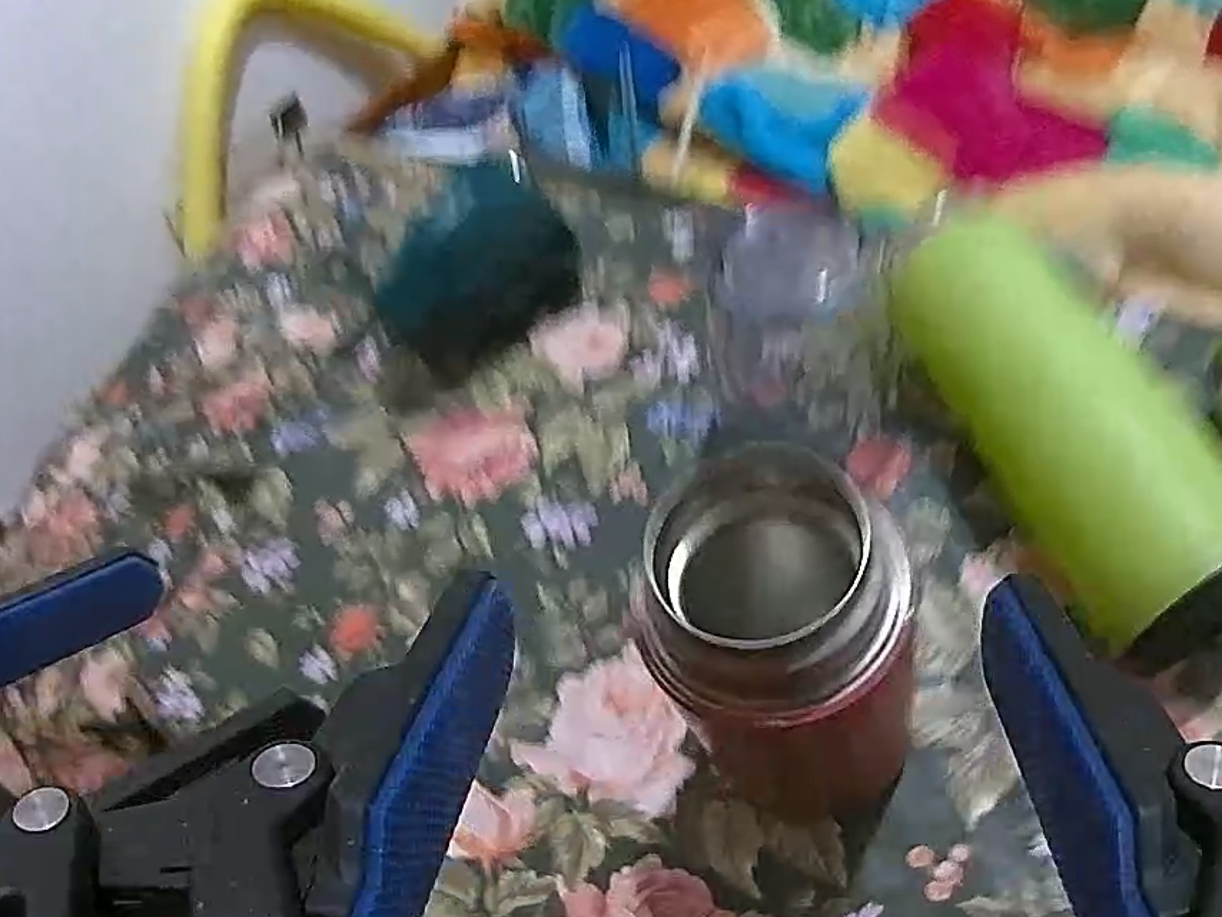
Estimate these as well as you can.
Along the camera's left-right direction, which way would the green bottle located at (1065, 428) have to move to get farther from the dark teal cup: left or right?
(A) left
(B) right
B
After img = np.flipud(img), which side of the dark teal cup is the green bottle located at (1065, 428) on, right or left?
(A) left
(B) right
B
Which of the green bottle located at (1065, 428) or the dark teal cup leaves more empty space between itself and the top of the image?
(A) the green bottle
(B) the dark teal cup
A
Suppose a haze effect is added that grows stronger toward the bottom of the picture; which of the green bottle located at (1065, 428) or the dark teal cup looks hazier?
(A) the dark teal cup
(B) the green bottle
B
